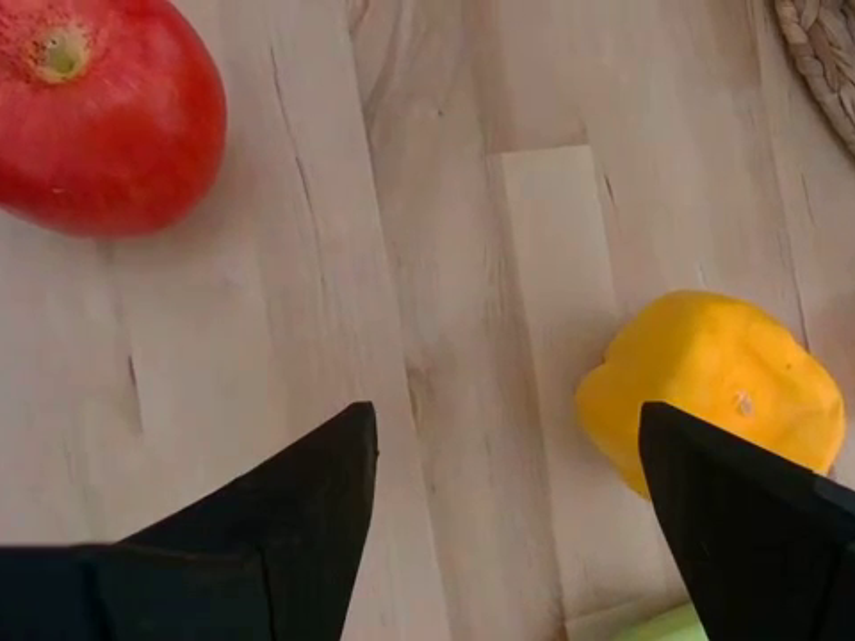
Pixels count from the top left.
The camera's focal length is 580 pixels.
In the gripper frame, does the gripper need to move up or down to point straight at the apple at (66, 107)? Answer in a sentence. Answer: In the gripper frame, the vertical direction toward the apple at (66, 107) is up.
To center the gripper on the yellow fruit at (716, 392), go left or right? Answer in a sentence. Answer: With respect to the fingers, the yellow fruit at (716, 392) is located on the right.
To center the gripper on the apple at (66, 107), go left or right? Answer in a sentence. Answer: With respect to the fingers, the apple at (66, 107) is located on the left.
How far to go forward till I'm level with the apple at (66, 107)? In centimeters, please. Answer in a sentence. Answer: Projected onto the approach axis, the distance from the fingertips to the apple at (66, 107) comes to 5.4 cm.
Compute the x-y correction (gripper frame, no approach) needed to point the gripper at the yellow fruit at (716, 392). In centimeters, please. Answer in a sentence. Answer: The in-plane displacement from the gripper axis to the yellow fruit at (716, 392) amounts to 6.3 cm right and 2.3 cm down.
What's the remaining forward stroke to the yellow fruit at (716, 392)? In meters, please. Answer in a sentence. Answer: To be level with the yellow fruit at (716, 392), the gripper must still advance 0.056 m.
